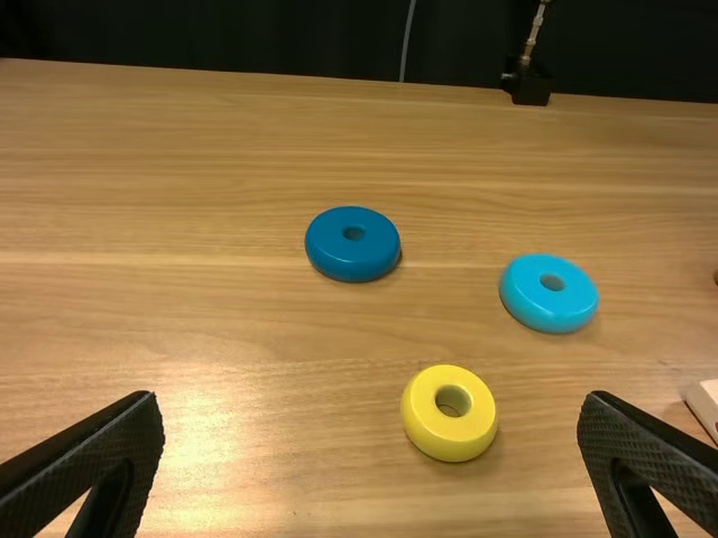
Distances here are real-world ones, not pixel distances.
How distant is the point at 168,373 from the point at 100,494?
0.182 m

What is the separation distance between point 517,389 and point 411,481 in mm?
83

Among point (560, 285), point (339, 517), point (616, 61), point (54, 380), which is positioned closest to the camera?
point (339, 517)

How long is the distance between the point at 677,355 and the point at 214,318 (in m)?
0.290

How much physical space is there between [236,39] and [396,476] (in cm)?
54.8

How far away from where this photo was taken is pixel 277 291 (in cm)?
28.5

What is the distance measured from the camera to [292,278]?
0.296 metres

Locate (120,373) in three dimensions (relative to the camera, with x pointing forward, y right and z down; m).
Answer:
(0.232, -0.129, 0.057)

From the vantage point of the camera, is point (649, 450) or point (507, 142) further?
point (507, 142)

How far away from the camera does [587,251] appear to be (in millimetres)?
346

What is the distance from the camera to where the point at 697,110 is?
1.982ft

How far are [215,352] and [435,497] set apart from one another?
138mm

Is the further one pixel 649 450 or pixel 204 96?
pixel 204 96

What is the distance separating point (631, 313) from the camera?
0.984 feet

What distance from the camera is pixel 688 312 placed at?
12.01 inches

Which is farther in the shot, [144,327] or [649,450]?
[144,327]

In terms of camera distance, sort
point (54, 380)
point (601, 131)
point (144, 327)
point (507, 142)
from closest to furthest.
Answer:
1. point (54, 380)
2. point (144, 327)
3. point (507, 142)
4. point (601, 131)

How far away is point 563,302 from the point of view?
274 millimetres

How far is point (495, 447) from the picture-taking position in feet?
0.722

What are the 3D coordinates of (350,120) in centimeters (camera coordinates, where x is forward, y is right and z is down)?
(48.1, -1.3, -16.1)

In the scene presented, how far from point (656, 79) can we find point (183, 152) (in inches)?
27.98

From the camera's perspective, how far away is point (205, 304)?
273 mm

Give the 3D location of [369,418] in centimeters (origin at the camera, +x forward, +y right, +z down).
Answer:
(22.6, 0.4, 7.8)
